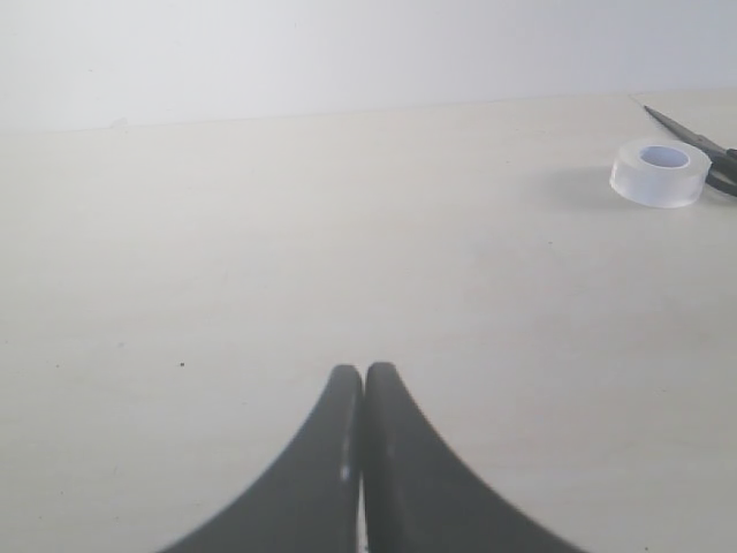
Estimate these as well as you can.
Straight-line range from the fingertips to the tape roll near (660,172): 43.7 cm.
